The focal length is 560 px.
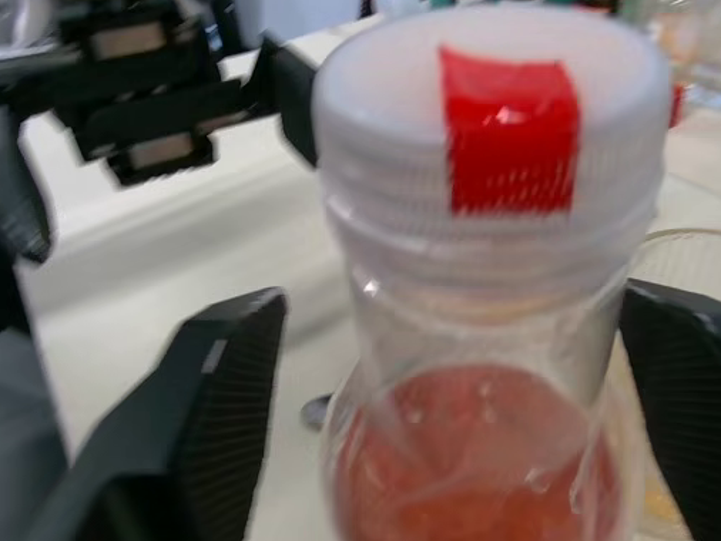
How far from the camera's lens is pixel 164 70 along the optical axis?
179 millimetres

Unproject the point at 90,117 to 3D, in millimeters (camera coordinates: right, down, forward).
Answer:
(-83, -47, 177)

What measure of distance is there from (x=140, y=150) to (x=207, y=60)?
0.121ft

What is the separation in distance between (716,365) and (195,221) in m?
0.378

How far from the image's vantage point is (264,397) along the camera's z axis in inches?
3.38

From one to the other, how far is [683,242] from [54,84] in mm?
214

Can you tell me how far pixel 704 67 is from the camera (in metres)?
0.430

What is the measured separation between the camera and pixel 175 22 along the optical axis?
6.78 inches

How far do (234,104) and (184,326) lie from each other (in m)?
0.135

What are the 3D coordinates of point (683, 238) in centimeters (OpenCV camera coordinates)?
(11.8, -1.2, 19.7)

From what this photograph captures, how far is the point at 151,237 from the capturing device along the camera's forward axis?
1.296ft

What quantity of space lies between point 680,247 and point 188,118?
18.0 centimetres

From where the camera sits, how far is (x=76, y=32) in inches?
6.44

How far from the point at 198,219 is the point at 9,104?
0.244 metres

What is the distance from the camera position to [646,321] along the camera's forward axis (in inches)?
3.22

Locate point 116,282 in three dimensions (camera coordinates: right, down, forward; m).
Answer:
(-0.152, 0.007, 0.359)

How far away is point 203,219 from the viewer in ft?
1.331

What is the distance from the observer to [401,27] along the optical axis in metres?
0.082
